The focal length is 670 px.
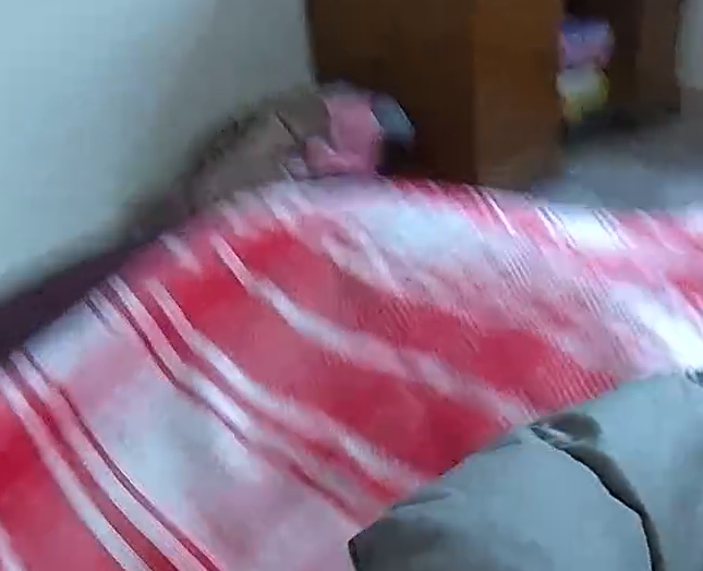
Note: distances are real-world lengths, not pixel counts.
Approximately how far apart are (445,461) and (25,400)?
0.685 ft

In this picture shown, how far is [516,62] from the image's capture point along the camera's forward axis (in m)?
1.471

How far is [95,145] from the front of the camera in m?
1.427

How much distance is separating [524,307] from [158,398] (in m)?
0.157

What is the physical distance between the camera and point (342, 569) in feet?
0.609

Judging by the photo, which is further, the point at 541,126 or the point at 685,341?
the point at 541,126

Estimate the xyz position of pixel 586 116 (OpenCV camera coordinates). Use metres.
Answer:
(0.648, -0.527, 1.867)

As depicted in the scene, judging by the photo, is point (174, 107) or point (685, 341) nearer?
point (685, 341)

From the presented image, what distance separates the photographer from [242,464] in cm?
23.4

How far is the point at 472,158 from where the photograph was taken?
1531mm

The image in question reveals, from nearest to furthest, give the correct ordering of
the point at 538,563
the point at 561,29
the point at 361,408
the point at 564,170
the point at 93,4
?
the point at 538,563 < the point at 361,408 < the point at 93,4 < the point at 561,29 < the point at 564,170

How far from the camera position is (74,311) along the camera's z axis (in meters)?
0.355

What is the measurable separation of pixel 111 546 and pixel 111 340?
0.385ft

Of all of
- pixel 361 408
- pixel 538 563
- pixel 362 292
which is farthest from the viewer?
pixel 362 292

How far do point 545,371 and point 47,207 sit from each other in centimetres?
139.5

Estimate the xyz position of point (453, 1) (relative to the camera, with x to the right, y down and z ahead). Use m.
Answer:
(0.174, -0.628, 1.370)

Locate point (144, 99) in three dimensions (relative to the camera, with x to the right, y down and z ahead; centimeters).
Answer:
(-49.3, -44.8, 147.5)

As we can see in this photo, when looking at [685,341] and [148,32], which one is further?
[148,32]

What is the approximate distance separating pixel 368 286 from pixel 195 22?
1.415 meters

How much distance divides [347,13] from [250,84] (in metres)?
0.288

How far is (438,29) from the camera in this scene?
4.701 feet

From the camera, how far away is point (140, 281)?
13.80 inches

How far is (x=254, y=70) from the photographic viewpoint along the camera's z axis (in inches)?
65.13
